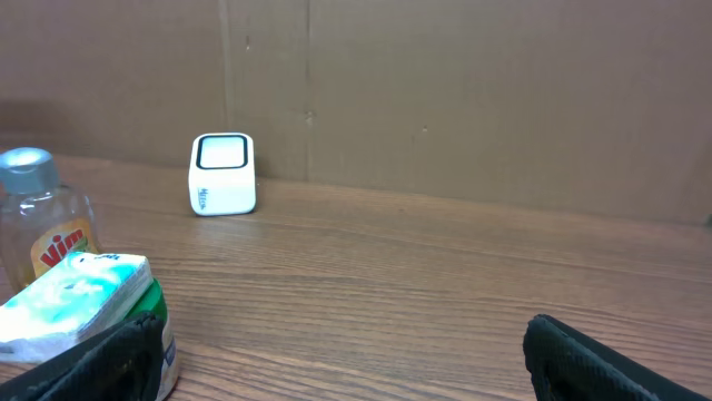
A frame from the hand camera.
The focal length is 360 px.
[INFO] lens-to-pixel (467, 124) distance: 22.1 inches
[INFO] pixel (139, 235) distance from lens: 18.2 inches
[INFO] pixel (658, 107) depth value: 19.9 inches
